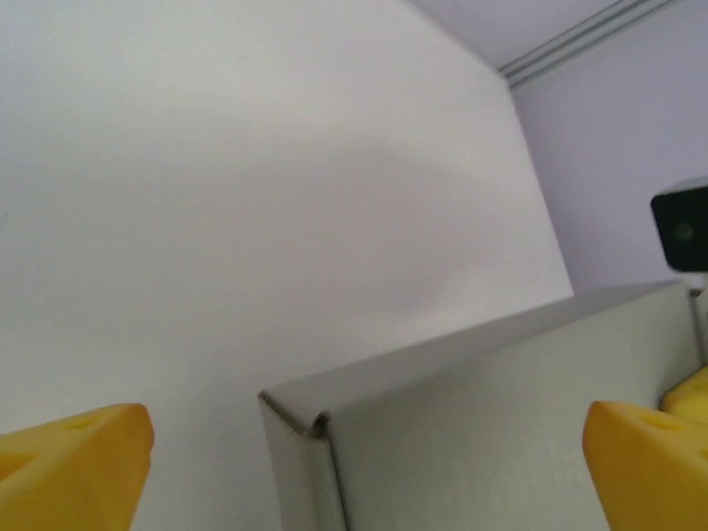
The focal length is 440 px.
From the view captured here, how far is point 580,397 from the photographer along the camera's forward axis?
13.7 cm

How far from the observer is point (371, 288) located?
0.929ft

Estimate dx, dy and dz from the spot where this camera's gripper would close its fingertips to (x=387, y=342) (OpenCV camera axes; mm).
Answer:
(22, 15, 189)

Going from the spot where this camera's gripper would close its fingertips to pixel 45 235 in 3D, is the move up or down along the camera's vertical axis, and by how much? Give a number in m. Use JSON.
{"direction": "up", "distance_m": 0.045}

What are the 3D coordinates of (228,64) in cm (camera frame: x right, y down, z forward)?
(-6.6, -10.9, 23.3)

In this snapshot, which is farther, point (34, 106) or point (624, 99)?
point (624, 99)

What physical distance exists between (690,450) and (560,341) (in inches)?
2.81

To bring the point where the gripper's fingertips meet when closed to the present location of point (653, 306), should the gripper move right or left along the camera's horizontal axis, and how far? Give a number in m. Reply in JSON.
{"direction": "right", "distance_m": 0.115}

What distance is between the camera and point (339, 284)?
0.258 metres

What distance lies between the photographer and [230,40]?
9.44 inches

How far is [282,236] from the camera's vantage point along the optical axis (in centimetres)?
23.2

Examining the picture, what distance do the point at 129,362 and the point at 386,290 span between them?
0.177 metres

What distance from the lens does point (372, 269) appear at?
11.42 inches

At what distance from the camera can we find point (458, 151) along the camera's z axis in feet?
1.552

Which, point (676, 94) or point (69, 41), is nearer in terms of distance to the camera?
point (69, 41)

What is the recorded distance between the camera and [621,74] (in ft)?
2.034

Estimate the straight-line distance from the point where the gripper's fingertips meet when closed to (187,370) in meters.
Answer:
0.102

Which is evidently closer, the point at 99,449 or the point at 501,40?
the point at 99,449

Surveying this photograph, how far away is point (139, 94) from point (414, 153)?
250mm

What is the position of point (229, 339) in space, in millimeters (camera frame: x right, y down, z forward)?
(-53, 32, 190)

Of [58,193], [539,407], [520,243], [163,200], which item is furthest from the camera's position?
[520,243]

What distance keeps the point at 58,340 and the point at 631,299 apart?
0.668 ft

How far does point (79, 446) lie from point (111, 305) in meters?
0.093

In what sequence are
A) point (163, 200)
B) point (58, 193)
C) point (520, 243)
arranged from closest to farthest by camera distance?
point (58, 193) → point (163, 200) → point (520, 243)

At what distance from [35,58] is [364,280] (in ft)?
0.638

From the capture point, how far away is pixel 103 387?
14.6 cm

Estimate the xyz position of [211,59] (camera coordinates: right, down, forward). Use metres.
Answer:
(-0.072, -0.108, 0.225)
